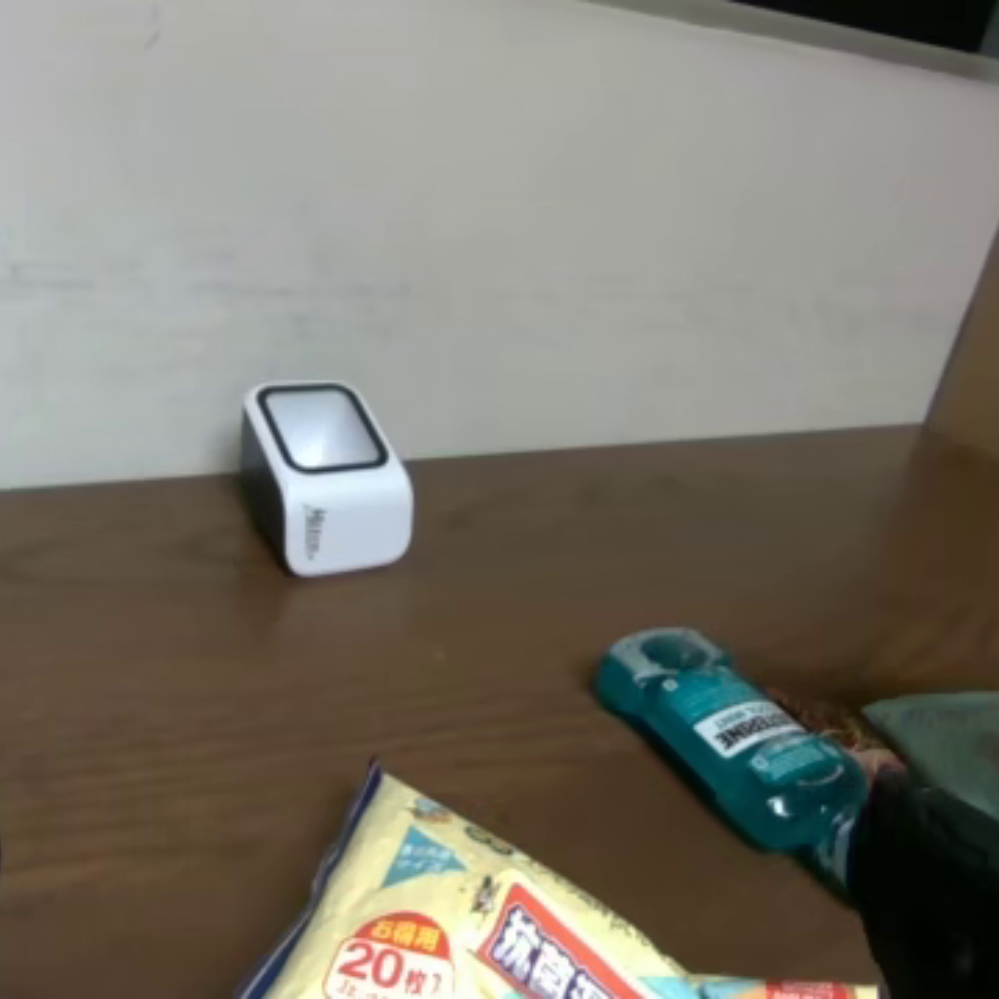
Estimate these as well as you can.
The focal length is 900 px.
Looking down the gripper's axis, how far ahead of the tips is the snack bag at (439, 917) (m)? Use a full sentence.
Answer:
Counting only the direction the gripper points, the snack bag at (439, 917) is ahead of the jaw tips by 0.133 m.
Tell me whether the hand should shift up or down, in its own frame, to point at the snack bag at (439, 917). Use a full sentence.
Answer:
In the end effector's frame, the vertical direction toward the snack bag at (439, 917) is down.
